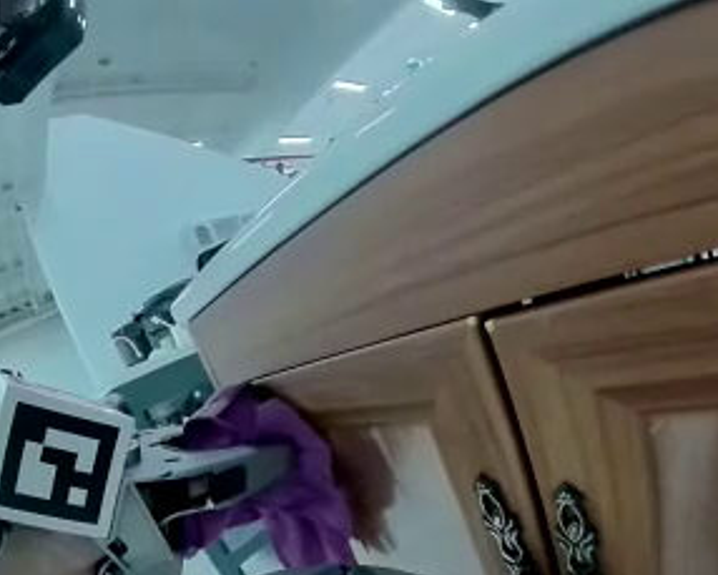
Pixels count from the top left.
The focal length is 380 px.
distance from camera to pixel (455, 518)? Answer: around 19.8 cm
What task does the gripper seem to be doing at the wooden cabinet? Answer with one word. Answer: Wiping
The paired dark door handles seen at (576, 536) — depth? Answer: around 13.5 cm
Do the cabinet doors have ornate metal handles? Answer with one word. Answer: Yes
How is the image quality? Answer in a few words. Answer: Slightly blurry, with a bluish-green tint
